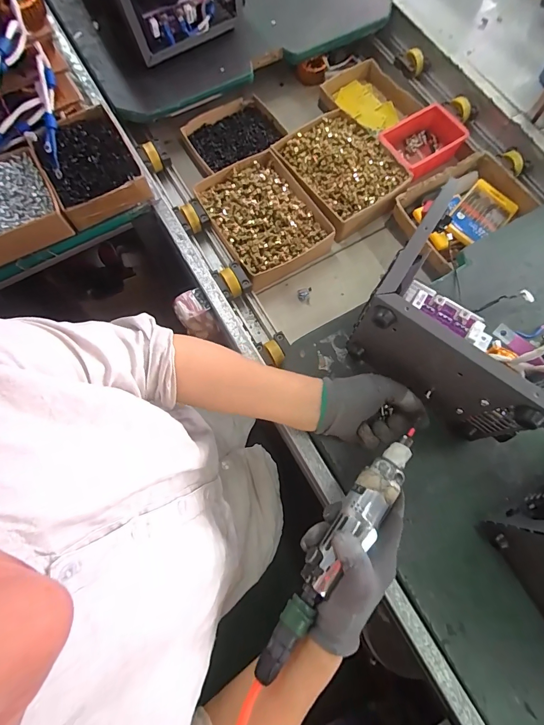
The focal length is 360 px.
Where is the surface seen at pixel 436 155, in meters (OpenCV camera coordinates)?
(0.297, -0.375, 0.656)

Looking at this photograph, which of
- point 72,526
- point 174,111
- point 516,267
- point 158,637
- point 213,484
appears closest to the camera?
point 72,526

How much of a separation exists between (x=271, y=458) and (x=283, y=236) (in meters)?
0.372

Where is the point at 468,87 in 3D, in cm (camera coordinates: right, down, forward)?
(37.1, -51.8, 68.4)

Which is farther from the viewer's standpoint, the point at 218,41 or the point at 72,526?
the point at 218,41

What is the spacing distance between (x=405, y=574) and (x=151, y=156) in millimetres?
755

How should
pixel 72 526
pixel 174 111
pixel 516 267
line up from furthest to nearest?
pixel 174 111
pixel 516 267
pixel 72 526

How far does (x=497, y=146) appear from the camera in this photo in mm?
672

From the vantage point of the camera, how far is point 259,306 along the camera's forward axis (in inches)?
23.24

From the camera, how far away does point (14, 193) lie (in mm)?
546

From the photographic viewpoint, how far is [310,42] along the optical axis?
0.691 m

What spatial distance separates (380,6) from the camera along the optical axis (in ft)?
2.294

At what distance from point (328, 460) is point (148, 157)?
60.0cm

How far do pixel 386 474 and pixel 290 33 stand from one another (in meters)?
0.821

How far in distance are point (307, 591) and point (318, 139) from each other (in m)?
0.704

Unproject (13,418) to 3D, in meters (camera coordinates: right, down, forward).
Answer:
(-0.176, 0.038, 0.247)

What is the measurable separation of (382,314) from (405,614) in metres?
0.342

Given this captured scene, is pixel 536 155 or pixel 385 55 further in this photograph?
pixel 385 55

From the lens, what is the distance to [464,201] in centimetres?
63.3

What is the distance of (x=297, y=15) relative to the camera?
0.703 metres

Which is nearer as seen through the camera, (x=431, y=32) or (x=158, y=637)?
(x=158, y=637)

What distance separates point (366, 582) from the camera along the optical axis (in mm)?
319

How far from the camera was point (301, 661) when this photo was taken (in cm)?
34.7
